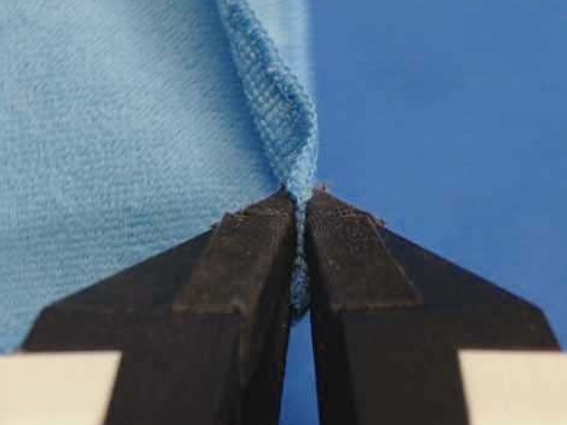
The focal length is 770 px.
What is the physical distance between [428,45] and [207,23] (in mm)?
64

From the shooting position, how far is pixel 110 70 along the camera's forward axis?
0.602ft

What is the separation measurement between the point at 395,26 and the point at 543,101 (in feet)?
0.151

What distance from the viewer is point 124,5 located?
0.625 ft

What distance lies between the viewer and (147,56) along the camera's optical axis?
186mm

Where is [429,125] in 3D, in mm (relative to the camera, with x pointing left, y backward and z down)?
(-39, -207, -24)

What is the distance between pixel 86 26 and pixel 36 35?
1.2 centimetres

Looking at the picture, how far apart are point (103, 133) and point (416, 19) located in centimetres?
9.2

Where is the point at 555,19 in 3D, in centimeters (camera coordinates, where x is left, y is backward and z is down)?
(-7.7, -21.5, -5.4)

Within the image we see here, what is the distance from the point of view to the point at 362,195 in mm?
199

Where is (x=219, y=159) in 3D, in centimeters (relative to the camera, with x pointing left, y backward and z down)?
(1.5, -17.6, -1.2)

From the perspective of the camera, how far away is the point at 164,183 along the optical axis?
17.4 centimetres

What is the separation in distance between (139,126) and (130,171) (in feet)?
0.036

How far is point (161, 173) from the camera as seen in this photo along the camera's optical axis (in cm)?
17.4

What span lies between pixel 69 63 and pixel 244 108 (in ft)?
0.144

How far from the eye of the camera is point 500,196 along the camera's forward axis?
203 millimetres

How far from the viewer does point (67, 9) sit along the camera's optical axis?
0.618 ft

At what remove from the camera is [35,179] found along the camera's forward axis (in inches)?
7.00
